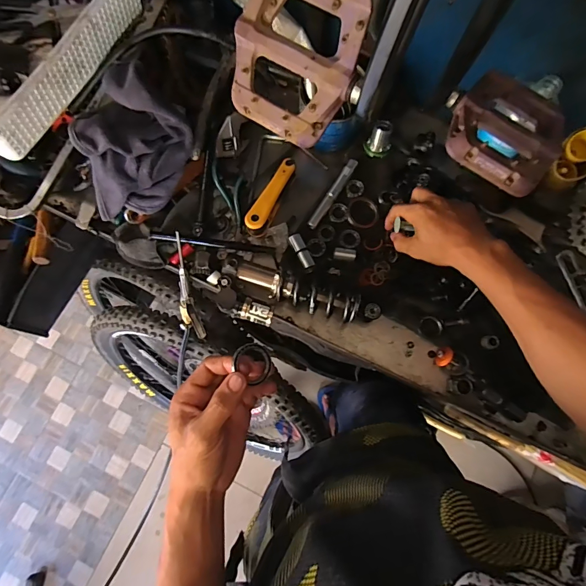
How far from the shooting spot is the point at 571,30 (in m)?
0.428

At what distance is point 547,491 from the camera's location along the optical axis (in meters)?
1.248

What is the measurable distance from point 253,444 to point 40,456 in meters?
0.757

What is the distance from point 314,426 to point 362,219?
1.606 feet

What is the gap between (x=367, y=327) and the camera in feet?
1.862

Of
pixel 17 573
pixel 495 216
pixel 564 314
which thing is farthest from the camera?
pixel 17 573

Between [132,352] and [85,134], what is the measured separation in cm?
92.0

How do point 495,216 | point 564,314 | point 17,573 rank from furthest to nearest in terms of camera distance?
point 17,573
point 495,216
point 564,314

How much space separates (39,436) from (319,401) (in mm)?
984

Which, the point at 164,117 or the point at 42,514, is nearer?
the point at 164,117

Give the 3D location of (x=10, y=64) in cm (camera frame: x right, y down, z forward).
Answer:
(-38.8, -31.4, 51.9)

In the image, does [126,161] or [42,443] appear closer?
[126,161]

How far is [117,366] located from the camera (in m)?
1.156

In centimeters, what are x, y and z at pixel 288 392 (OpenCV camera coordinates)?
(-0.9, 21.1, 80.2)

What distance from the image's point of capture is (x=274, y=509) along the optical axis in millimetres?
484

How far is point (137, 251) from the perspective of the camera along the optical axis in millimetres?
554

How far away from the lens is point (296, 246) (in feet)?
1.872

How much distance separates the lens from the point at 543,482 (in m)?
1.252

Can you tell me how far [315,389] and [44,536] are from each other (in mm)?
1029

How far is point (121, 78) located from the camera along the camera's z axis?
0.476m

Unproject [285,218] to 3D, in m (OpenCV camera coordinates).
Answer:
(-0.012, -0.118, 0.597)

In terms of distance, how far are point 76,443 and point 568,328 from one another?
147.1 centimetres

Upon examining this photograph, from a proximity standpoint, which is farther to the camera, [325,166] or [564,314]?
[325,166]
